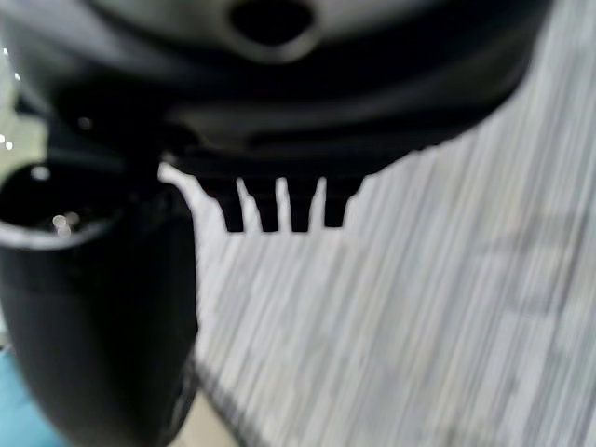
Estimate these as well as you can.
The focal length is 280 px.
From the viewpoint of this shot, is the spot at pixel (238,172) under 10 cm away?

yep

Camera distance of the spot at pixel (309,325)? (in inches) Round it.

27 in from the camera.

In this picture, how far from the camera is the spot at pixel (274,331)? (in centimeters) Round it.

75 cm, roughly.

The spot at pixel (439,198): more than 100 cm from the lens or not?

nope

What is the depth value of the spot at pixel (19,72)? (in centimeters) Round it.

5 cm or so.

